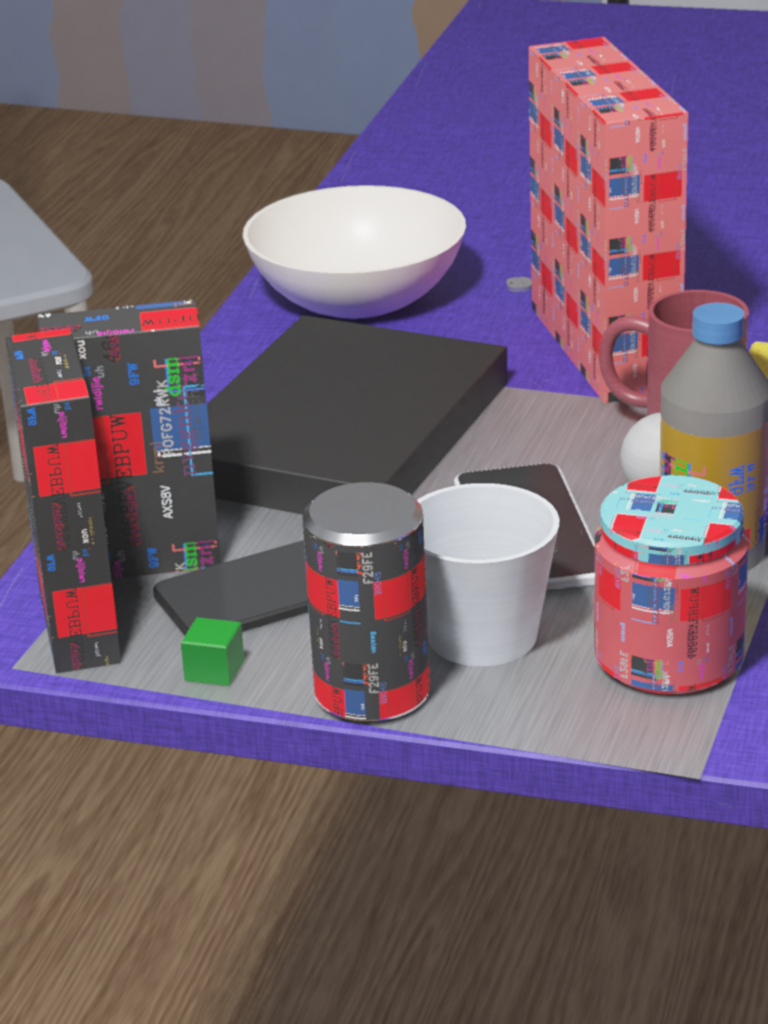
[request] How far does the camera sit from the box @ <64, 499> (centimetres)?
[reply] Around 132 cm
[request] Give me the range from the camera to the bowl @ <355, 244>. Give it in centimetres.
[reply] Around 186 cm
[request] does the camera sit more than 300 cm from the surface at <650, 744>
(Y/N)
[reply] N
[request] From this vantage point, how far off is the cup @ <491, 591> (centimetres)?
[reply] Around 132 cm
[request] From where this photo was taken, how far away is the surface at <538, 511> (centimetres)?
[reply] Around 137 cm
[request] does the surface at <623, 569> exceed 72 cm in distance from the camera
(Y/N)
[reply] Y
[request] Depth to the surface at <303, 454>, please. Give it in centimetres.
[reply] Around 153 cm
